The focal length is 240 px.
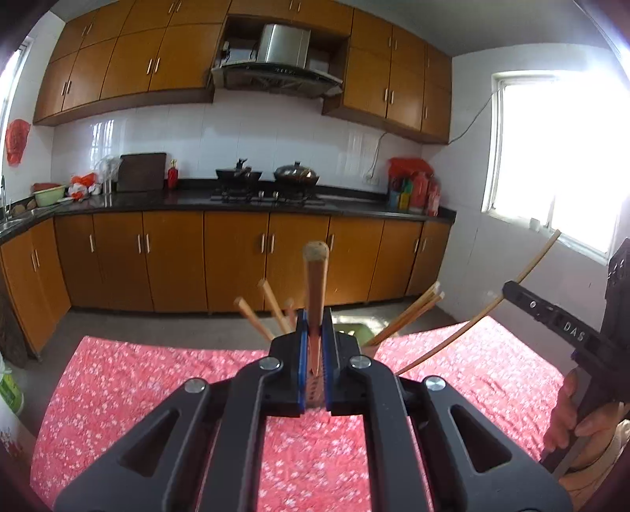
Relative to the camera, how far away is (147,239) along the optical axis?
1157 millimetres

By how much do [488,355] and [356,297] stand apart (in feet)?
4.35

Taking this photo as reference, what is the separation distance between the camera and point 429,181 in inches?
74.29

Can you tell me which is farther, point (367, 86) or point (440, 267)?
point (440, 267)

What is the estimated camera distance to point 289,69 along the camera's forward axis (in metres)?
1.17

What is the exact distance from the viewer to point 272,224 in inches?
54.96

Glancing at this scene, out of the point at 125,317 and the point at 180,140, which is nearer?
the point at 125,317

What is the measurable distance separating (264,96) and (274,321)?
1.71m

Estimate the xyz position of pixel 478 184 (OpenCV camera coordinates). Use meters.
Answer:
(1.344, -0.595, 1.586)

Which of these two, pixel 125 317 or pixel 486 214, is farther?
pixel 486 214

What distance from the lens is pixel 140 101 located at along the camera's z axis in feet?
3.64

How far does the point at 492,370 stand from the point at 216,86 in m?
2.18

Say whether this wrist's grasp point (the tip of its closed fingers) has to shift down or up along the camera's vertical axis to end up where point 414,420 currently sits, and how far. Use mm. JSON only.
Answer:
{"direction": "down", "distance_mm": 20}

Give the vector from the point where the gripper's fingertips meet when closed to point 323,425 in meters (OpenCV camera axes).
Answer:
(0.015, 0.237, 0.192)

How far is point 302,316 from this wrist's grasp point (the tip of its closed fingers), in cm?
2.0

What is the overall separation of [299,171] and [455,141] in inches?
58.39

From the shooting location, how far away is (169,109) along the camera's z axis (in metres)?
1.36

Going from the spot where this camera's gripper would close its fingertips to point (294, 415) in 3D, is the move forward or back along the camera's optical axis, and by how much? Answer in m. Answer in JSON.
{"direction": "back", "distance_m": 0.065}

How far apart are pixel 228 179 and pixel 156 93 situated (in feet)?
2.73

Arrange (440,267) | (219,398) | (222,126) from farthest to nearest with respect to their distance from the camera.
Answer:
(440,267)
(222,126)
(219,398)

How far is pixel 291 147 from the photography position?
1.80 metres

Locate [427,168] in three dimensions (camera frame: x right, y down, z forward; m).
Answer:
(1.076, -0.843, 2.011)

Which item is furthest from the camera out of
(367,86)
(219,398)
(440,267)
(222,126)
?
(440,267)

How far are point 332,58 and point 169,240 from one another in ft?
6.15

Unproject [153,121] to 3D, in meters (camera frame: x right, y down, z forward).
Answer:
(-1.246, -1.049, 1.350)

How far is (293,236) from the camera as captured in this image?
147.0 cm

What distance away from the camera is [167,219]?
3.843 ft
